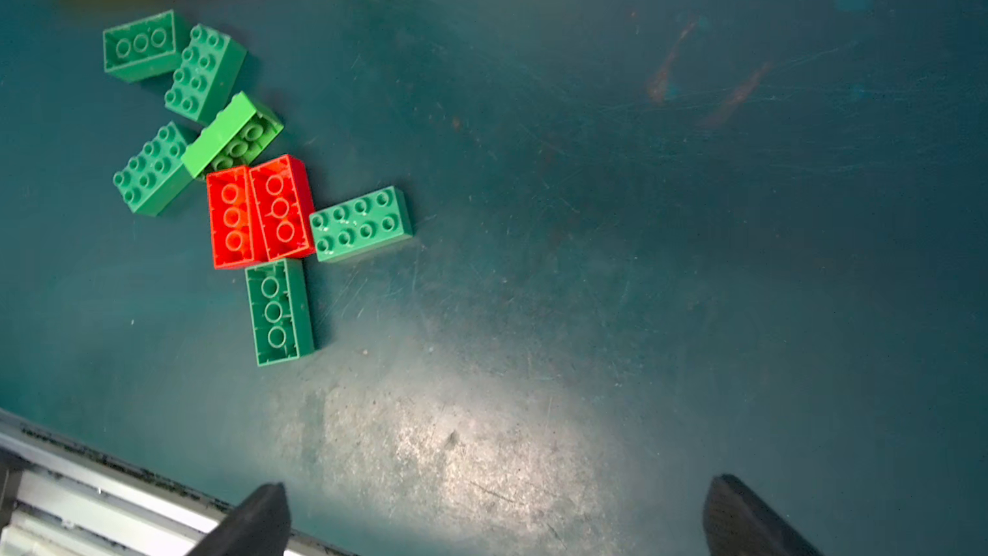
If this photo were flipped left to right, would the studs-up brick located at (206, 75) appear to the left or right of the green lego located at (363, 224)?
right
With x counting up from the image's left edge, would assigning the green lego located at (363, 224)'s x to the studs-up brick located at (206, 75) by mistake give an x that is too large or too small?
too large
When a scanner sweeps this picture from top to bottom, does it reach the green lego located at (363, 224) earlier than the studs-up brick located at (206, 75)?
no
